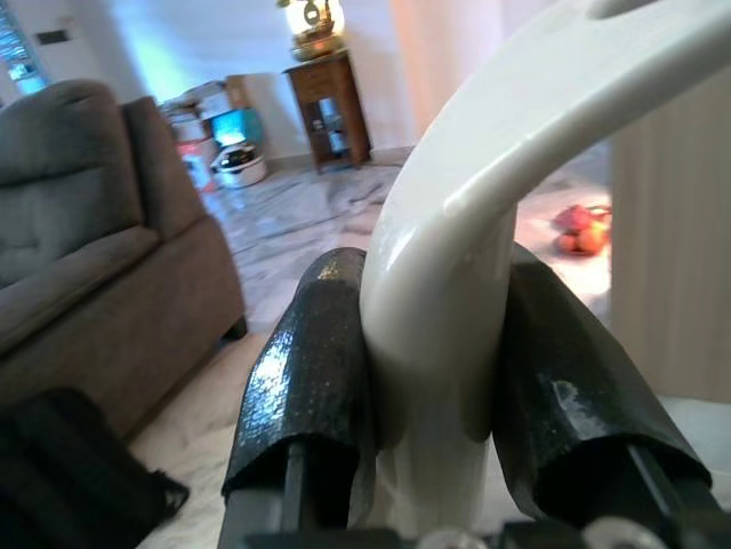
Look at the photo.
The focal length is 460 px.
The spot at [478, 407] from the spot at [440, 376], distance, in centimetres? roughly 1.0 centimetres
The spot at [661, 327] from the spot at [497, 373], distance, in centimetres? roughly 102.4 centimetres
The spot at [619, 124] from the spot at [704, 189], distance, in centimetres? roughly 86.7 centimetres
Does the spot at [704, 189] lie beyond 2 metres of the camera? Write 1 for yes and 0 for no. 0
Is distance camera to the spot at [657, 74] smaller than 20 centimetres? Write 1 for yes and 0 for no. 1
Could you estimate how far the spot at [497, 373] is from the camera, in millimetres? That's 69 millimetres.
